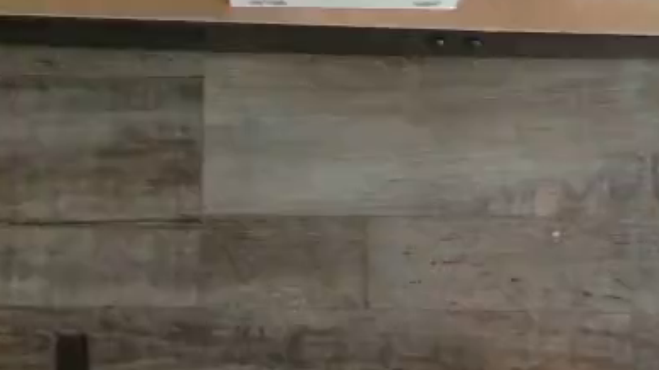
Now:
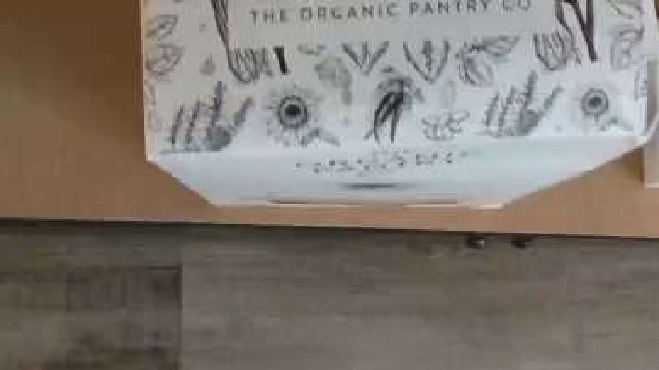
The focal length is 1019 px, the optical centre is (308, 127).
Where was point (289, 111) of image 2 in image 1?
out of view
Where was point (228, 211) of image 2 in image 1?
[239, 11]
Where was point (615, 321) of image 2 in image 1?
[550, 118]
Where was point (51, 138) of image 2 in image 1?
out of view
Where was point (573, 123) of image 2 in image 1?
out of view
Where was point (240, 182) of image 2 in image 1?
out of view
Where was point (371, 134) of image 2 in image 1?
out of view
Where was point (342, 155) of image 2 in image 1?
out of view
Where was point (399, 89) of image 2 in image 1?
out of view
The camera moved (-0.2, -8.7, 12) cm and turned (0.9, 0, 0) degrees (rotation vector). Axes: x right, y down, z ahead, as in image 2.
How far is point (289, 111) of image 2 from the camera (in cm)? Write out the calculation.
In image 1: out of view, so can't triangulate
Depth by eye ≈ 24.1 cm
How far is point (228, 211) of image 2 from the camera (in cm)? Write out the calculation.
In image 1: (239, 11)
Lens distortion: small
With the camera's turn undone = (239, 11) rotated by (-0.9, 0, 0) degrees = (239, 27)
Parallax in y = 27 - 211 = -184 px
Pixels from centre = 27 - 127 = -100 px
Depth = (focal length × move down - pixels from centre × move ahead) / parallax = (1019 × (-8.7) - (-100) × 12) / (-184) = (-8865.3 - (-1200)) / (-184) = -7665.3 / (-184) = 41.7 cm
